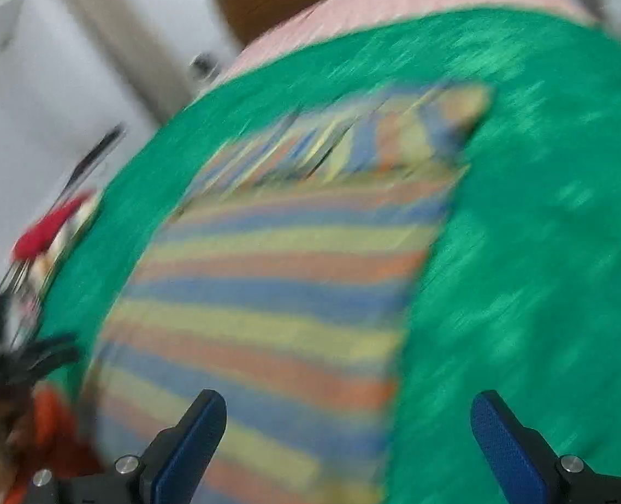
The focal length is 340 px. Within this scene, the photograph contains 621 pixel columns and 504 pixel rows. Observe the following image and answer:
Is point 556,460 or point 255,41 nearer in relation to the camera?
point 556,460

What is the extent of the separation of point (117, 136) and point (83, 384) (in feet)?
7.908

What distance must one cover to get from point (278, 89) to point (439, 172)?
577mm

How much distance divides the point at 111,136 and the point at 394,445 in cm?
272.4

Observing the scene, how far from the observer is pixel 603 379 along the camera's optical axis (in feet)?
0.362

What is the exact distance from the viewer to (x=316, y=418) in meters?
0.170

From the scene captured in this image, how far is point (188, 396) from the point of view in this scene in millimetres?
224

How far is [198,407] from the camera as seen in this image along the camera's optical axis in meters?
0.094

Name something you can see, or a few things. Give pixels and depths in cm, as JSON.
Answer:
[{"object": "garment", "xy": [276, 298], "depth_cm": 24.6}]

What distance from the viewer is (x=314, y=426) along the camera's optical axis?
0.168 m

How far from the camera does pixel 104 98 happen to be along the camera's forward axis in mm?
1944

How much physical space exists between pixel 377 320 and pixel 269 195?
21.2 centimetres

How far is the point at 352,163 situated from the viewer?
0.328m

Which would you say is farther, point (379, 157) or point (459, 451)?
point (379, 157)

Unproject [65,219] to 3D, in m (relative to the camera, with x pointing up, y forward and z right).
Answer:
(0.121, 0.763, -0.699)

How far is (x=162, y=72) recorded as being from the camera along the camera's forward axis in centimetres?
209.5

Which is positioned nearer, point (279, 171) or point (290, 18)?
point (279, 171)

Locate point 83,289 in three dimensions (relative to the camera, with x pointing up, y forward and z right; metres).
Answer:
(-0.050, 0.495, -0.408)
